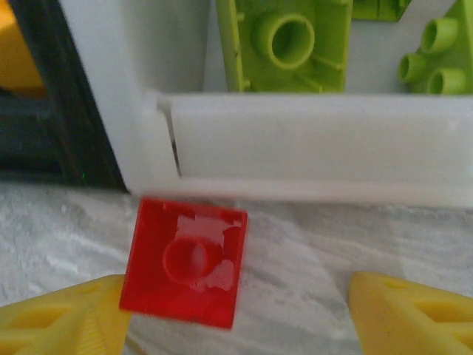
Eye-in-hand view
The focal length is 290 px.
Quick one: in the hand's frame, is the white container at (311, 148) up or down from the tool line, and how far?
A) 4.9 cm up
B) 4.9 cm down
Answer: A)
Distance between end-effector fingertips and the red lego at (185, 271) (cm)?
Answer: 2.1 cm
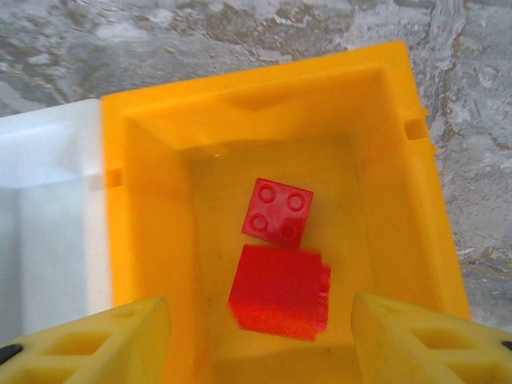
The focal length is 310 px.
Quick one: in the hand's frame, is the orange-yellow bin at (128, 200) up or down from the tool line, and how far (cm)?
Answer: 1.9 cm up
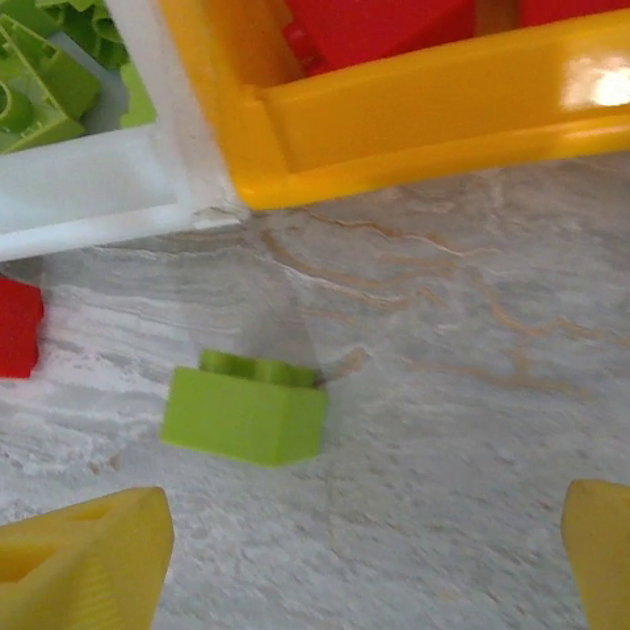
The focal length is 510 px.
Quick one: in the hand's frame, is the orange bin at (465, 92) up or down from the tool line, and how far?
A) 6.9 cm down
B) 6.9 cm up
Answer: B)
